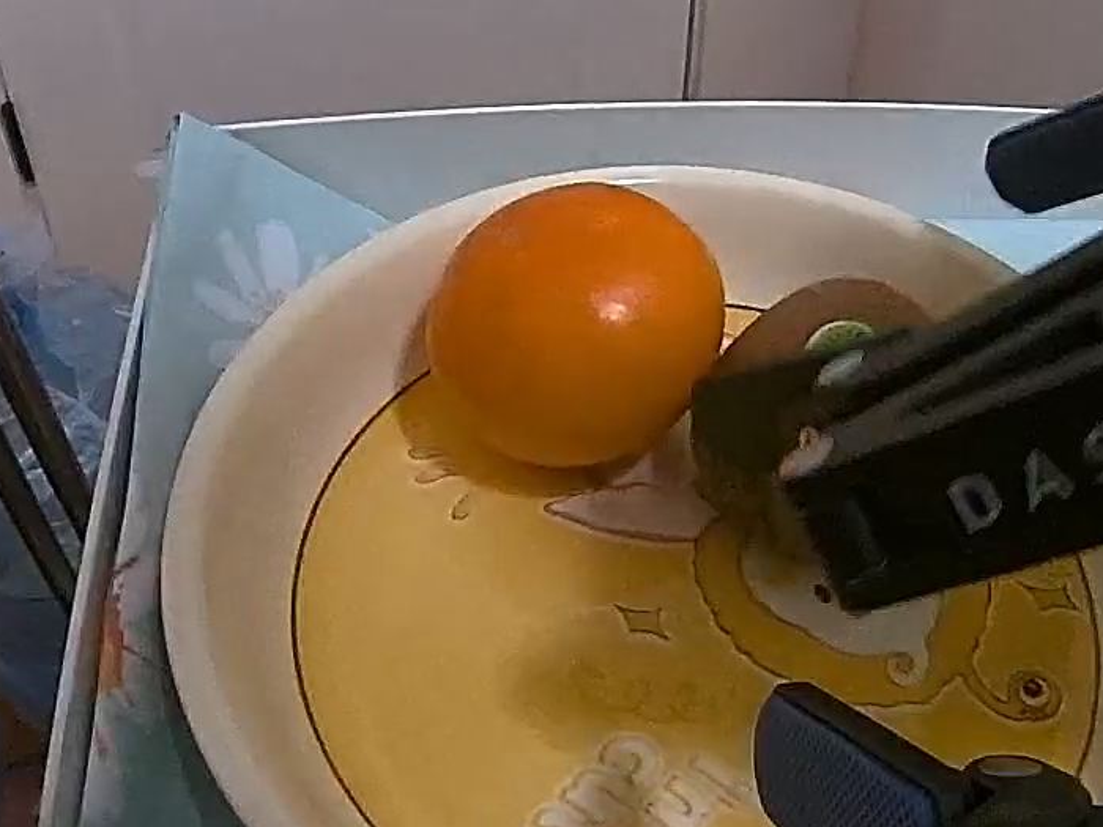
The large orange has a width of 5.9 cm.
